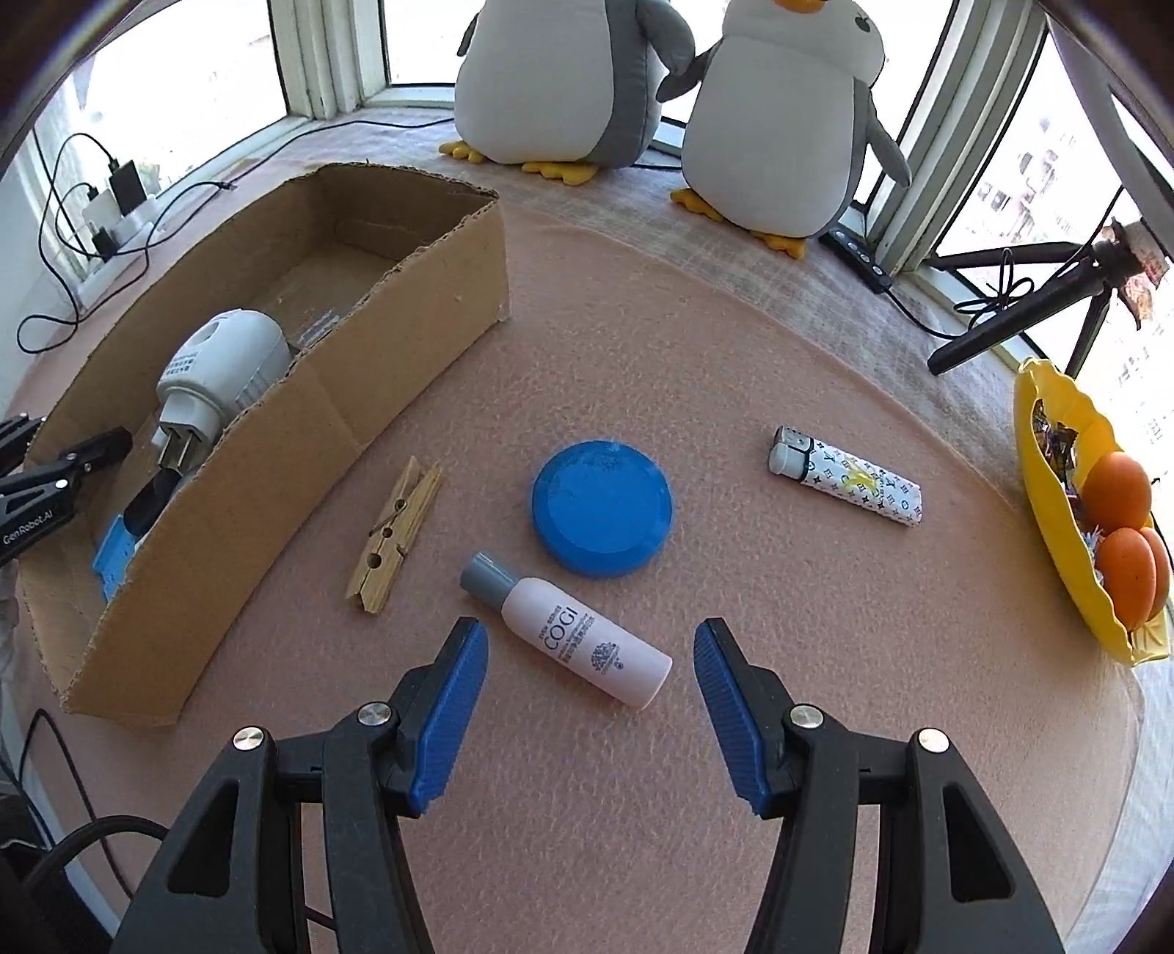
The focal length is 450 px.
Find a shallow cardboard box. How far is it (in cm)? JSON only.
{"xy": [376, 269], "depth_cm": 21.2}
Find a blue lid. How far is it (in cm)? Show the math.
Location: (601, 501)
Opposite edges: (532, 508), (672, 508)
Size in pixels = 672 - 532 = 140 px
Physical size ~ 4.9 cm
Depth = focal length * physical size / size in pixels = 450 * 4.9 / 140 = 15.8 cm
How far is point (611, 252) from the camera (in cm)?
23.5
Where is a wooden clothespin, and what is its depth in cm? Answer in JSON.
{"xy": [401, 518], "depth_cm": 15.0}
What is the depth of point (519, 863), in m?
0.116
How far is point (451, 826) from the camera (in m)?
0.119
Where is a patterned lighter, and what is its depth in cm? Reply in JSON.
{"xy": [800, 459], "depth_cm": 17.6}
